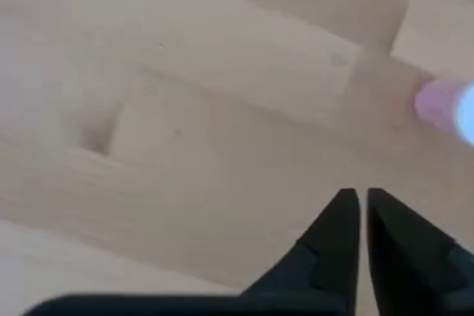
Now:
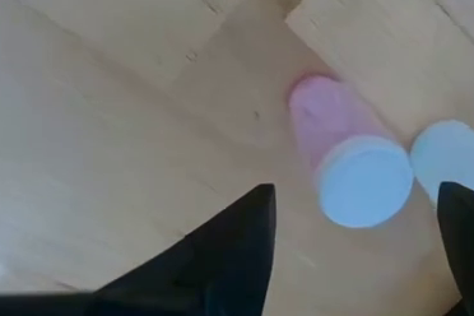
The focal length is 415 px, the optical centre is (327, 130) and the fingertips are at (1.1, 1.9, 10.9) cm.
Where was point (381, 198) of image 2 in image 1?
out of view
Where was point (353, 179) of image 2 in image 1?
out of view
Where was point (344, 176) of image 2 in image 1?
[471, 108]
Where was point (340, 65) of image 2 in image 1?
[440, 68]
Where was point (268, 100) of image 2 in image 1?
[399, 112]
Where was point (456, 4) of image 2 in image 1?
out of view
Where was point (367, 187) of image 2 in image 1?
out of view
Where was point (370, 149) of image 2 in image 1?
out of view
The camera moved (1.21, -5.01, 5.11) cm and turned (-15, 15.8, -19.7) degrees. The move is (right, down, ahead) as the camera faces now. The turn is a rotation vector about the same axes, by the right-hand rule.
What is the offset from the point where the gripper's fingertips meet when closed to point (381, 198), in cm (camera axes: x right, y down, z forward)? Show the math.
Same point in image 1: out of view, so can't triangulate
Depth by eye ≈ 11.7 cm
Right of the camera = (x - centre x) * depth / focal length = (381 - 327) * 11.7 / 415 = 1.5 cm
Down from the camera = (y - centre y) * depth / focal length = (198 - 130) * 11.7 / 415 = 1.9 cm
Offset = (right, down, depth) - fingertips = (1.5, 1.9, 11.7) - (1.1, 1.9, 10.9) = (0.4, 0.0, 0.8) cm
If I closed now, would that point be between the fingertips? maybe
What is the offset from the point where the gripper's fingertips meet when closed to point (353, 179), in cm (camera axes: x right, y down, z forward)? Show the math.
Same point in image 1: out of view, so can't triangulate
Depth by eye ≈ 11.3 cm
Right of the camera = (x - centre x) * depth / focal length = (353 - 327) * 11.3 / 415 = 0.7 cm
Down from the camera = (y - centre y) * depth / focal length = (179 - 130) * 11.3 / 415 = 1.3 cm
Offset = (right, down, depth) - fingertips = (0.7, 1.3, 11.3) - (1.1, 1.9, 10.9) = (-0.4, -0.6, 0.4) cm
If I closed now, would that point be between the fingertips? maybe
